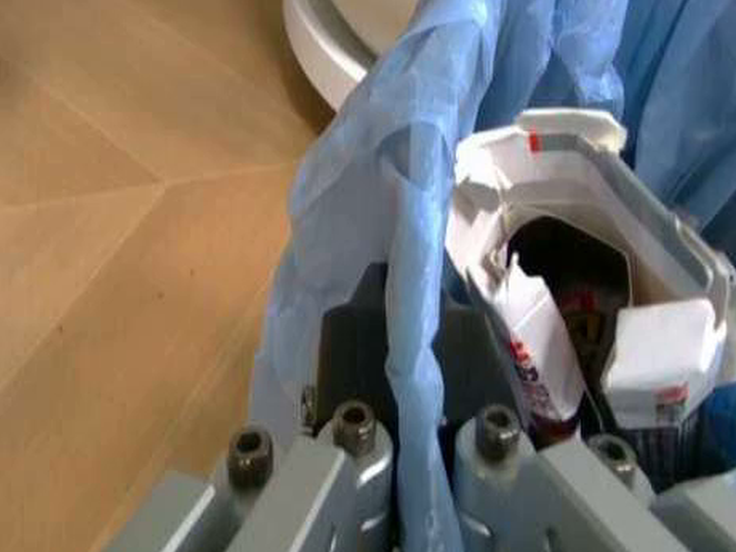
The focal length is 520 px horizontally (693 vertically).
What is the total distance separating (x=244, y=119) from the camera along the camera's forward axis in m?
0.60

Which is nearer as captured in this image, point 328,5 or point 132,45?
point 328,5

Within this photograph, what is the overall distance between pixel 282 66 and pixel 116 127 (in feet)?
0.66

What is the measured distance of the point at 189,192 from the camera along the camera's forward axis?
0.55 m

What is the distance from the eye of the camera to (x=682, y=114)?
0.658 ft

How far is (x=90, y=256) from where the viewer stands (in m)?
0.50

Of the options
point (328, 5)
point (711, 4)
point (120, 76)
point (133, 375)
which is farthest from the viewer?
point (120, 76)

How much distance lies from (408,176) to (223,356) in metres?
0.40

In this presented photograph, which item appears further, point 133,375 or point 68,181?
point 68,181

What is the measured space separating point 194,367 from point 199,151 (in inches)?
7.82

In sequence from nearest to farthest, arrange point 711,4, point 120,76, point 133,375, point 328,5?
point 711,4
point 133,375
point 328,5
point 120,76

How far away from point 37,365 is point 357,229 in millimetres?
435

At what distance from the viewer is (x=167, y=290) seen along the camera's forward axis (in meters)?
0.49

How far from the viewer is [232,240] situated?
20.74 inches

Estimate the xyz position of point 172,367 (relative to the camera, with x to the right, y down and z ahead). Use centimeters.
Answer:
(-17.7, 6.2, 46.2)

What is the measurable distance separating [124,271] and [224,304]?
0.10 m

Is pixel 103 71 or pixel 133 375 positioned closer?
pixel 133 375

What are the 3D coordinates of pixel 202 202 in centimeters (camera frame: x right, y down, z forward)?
(-17.5, -5.8, 54.3)

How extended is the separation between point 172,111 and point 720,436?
0.58 metres

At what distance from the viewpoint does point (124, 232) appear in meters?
0.52

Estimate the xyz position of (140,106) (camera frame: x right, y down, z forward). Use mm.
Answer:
(-261, -145, 589)

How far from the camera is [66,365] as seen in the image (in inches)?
17.78

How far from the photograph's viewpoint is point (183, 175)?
555 mm
